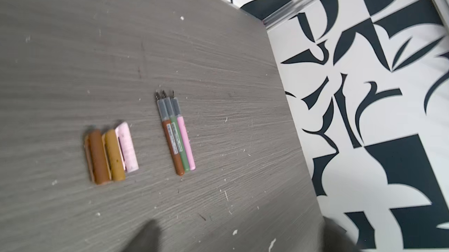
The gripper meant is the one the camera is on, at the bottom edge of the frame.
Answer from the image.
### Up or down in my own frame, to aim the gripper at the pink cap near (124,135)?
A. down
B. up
A

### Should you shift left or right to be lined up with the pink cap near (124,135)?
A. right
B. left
B

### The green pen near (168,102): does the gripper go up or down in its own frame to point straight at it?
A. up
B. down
B

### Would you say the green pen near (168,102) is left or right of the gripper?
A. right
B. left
B

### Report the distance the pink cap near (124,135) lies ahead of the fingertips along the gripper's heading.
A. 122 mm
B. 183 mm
B

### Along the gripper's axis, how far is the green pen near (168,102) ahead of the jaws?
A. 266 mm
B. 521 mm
A

